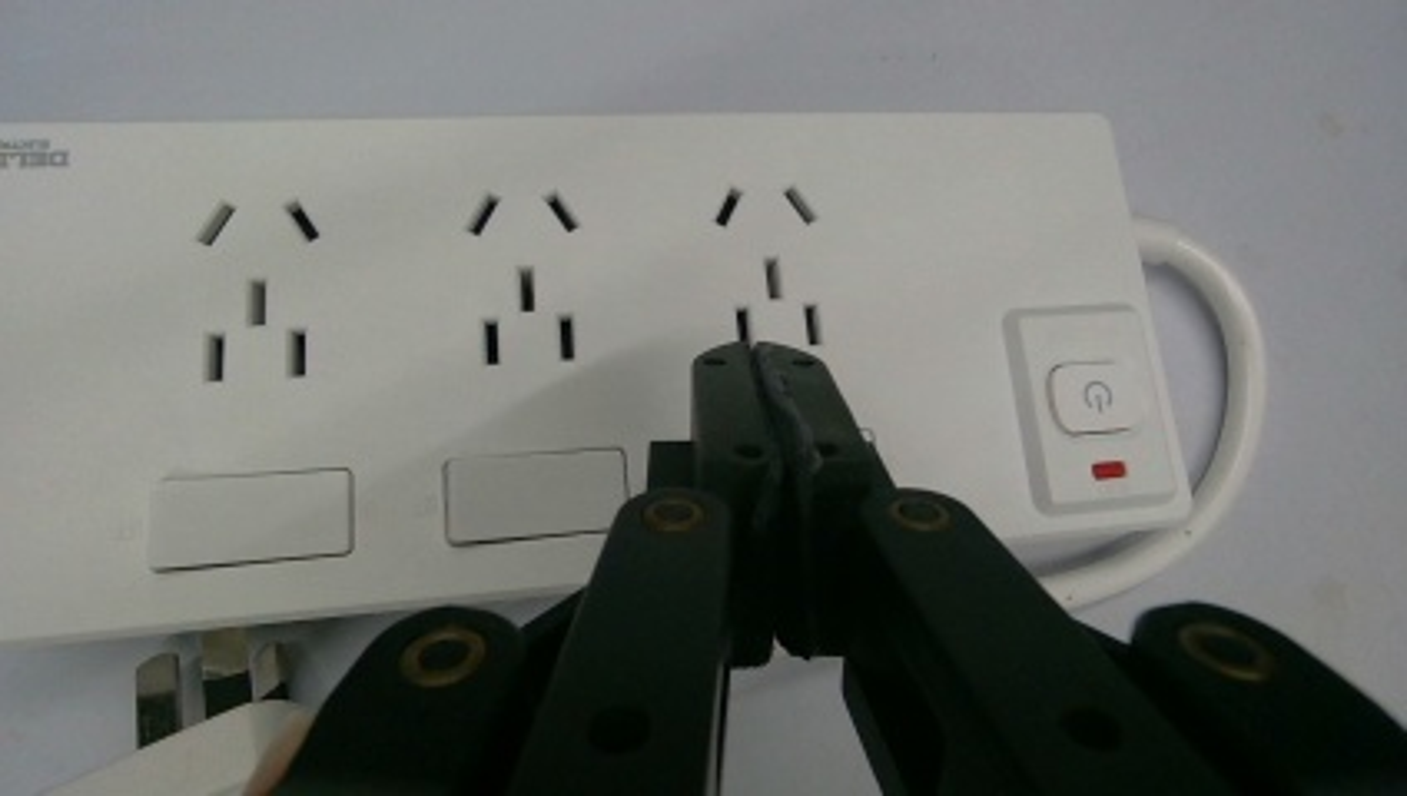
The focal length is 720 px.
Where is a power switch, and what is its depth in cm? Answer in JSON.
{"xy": [1096, 402], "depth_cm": 12.9}
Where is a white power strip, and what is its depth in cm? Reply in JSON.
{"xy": [360, 323], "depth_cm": 11.9}
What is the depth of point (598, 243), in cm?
12.7
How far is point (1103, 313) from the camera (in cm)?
13.3
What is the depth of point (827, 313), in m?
0.129
